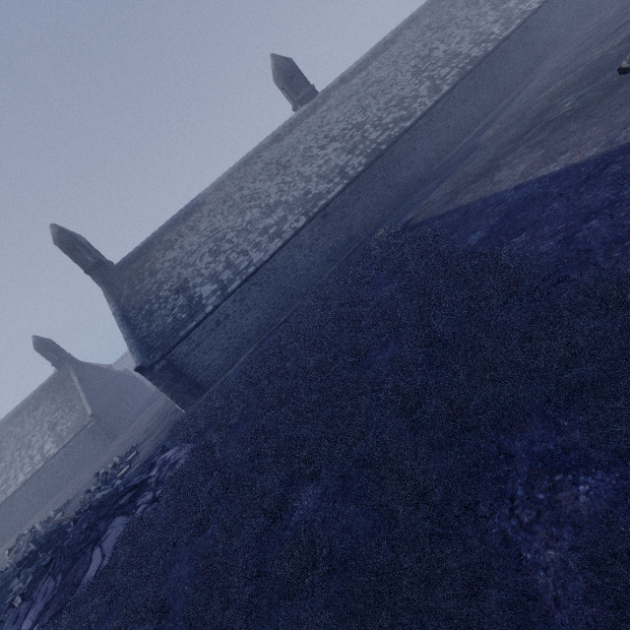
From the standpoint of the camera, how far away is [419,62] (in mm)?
21562

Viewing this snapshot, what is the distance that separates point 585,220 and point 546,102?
11048 millimetres

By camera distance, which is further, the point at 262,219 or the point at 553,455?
the point at 262,219

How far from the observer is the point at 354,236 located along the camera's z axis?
1831 centimetres

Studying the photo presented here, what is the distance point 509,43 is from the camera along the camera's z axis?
20.2 m

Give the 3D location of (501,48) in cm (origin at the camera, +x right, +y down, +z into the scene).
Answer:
(1189, -1697, 2008)

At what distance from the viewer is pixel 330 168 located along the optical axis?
61.9 feet

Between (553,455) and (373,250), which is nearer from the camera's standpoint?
(553,455)

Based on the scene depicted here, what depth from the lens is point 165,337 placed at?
53.7 ft

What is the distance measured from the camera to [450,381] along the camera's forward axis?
404cm

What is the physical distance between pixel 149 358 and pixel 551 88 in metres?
22.3

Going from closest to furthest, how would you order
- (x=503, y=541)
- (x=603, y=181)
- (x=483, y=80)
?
(x=503, y=541) → (x=603, y=181) → (x=483, y=80)

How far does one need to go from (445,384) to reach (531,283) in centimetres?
191

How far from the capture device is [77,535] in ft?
31.1

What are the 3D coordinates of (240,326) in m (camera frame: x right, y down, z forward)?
(-4.00, 0.61, 16.94)

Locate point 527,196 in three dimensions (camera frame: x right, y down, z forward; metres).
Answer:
(4.84, -2.71, 7.19)

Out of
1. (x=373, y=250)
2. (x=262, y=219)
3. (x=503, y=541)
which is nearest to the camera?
(x=503, y=541)

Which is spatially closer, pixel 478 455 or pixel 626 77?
pixel 478 455

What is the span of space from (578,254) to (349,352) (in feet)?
13.7

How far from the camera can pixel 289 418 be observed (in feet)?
19.6

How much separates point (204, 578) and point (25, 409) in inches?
1603

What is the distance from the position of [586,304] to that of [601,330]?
43 cm

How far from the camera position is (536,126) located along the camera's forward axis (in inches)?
426
